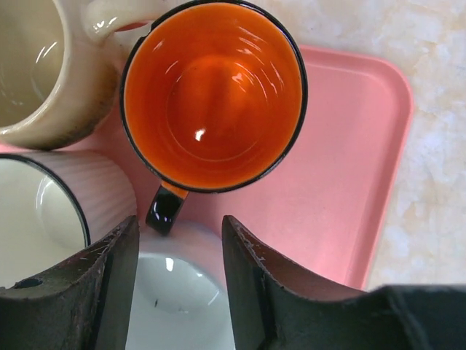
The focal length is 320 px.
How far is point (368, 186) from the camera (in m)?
0.224
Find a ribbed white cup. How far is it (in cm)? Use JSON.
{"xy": [4, 219], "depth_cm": 20.4}
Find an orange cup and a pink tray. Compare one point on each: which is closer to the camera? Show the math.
Orange cup: pixel (213, 95), depth ~ 18.7 cm
Pink tray: pixel (346, 168), depth ~ 22.4 cm
Depths: 18.7 < 22.4
Closer: orange cup
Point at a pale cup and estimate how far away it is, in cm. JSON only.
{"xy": [178, 292], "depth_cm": 24.6}
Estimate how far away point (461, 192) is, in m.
0.219
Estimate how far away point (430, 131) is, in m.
0.217
